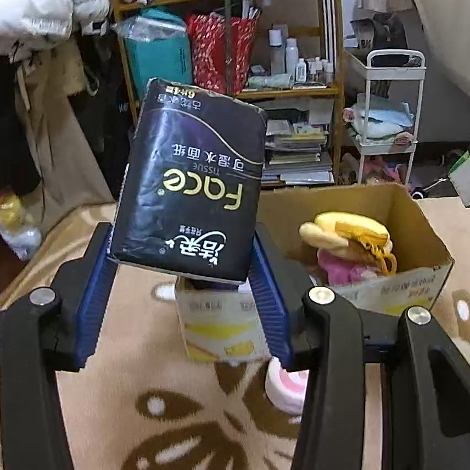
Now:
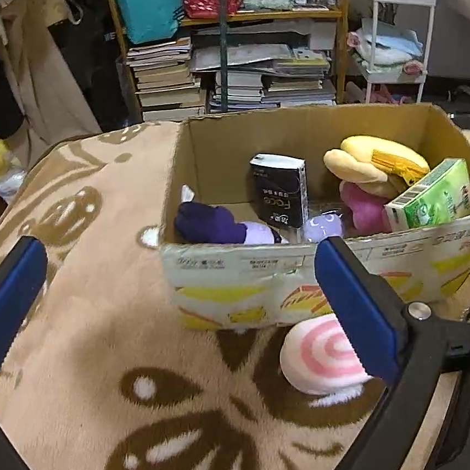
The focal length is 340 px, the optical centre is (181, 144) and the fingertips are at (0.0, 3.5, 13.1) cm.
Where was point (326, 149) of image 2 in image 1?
[302, 222]
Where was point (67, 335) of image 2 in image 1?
[91, 364]
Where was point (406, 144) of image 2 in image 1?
[369, 215]
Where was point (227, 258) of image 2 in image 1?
[224, 302]
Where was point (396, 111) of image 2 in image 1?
[365, 190]
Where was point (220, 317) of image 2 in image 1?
[218, 350]
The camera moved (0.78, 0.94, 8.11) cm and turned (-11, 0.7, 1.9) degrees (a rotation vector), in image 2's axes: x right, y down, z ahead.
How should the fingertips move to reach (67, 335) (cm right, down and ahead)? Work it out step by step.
Same point in image 1: (91, 364)
Lens distortion: too large to triangulate
Estimated depth ~ 24.7 cm
Right of the camera ~ -9.8 cm
Down from the camera ~ 16.4 cm
From the fingertips = (right, down, depth) - fingertips = (-9.8, 16.4, 24.7) - (0.0, 3.5, 13.1) = (-9.8, 12.9, 11.6) cm
Between the fingers? no
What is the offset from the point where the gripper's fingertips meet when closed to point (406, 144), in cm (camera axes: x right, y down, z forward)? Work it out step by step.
Same point in image 1: (369, 215)
Lens distortion: too large to triangulate
Estimated depth ~ 27.8 cm
Right of the camera ~ 21.8 cm
Down from the camera ~ 0.0 cm
From the fingertips = (right, down, depth) - fingertips = (21.8, 0.0, 27.8) - (0.0, 3.5, 13.1) = (21.8, -3.5, 14.7) cm
Between the fingers? no
